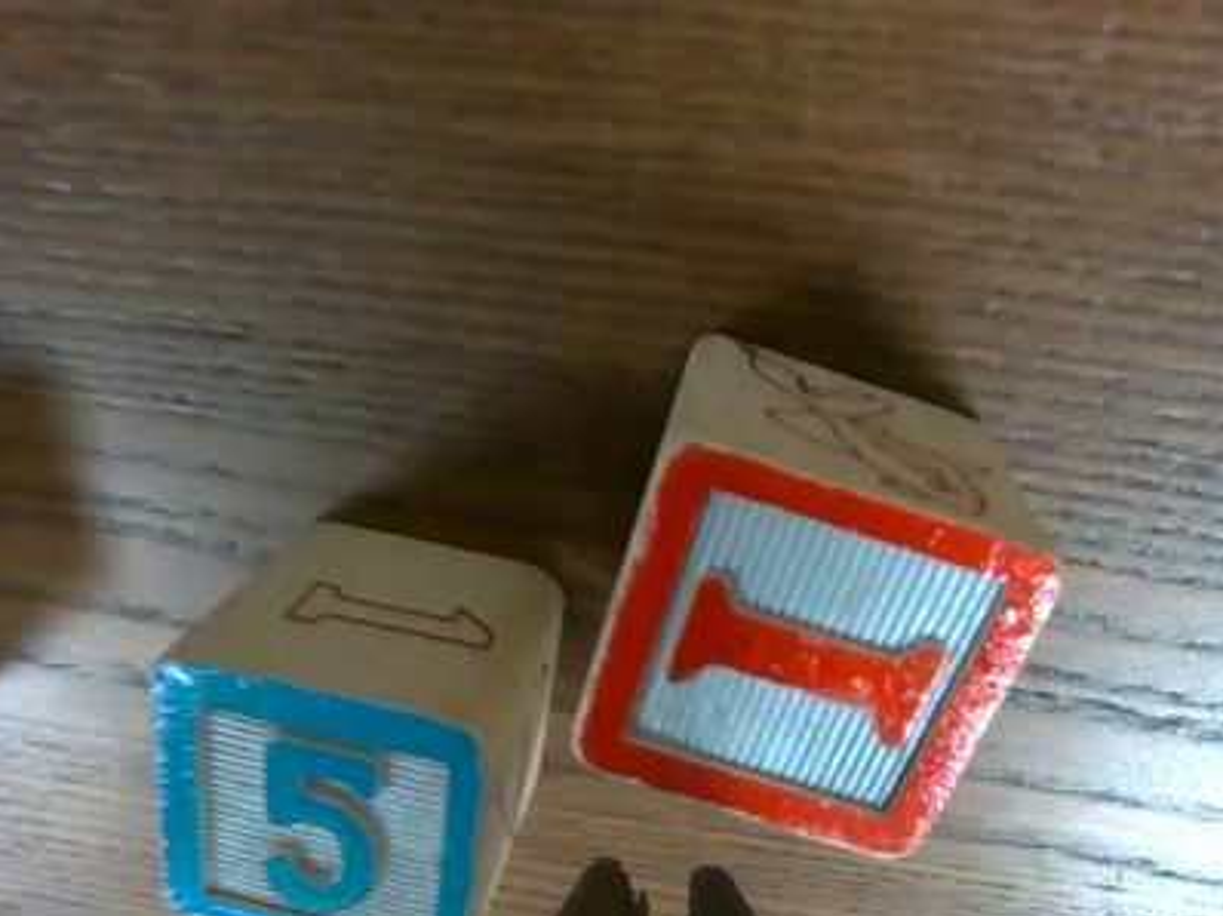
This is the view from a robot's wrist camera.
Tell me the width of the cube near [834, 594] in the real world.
It's about 2.9 cm across.
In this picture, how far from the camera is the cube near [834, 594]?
The camera is 7.2 cm from the cube near [834, 594].
